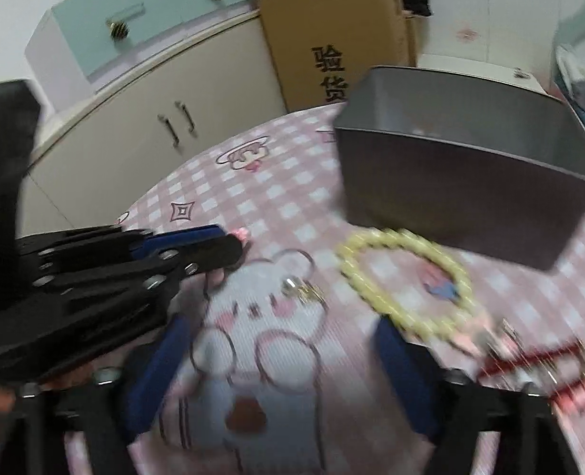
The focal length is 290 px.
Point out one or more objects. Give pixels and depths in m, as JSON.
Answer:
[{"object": "grey tin", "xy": [462, 196], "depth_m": 0.123}]

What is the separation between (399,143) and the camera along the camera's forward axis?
0.392 ft

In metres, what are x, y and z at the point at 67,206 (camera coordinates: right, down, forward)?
(-0.480, -0.068, 0.493)

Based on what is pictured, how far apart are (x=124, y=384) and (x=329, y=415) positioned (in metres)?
0.087

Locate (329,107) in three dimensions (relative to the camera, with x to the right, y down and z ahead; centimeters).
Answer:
(3.9, -13.4, 28.3)

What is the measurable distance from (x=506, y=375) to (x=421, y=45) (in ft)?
5.342

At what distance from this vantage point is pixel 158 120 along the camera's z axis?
2.137 feet

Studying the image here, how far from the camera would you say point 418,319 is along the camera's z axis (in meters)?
0.130

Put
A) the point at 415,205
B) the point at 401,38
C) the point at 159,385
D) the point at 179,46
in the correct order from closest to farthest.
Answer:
the point at 159,385 < the point at 415,205 < the point at 179,46 < the point at 401,38

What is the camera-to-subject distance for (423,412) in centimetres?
6.5

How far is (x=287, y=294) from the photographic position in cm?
15.8

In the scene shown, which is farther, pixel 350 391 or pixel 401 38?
pixel 401 38

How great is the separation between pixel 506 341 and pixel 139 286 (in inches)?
6.46

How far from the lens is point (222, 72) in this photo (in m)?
0.787

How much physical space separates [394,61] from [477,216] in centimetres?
88.5

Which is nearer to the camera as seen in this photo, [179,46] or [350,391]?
[350,391]

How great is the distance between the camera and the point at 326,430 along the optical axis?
0.108 m

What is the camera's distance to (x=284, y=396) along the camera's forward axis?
0.122 metres
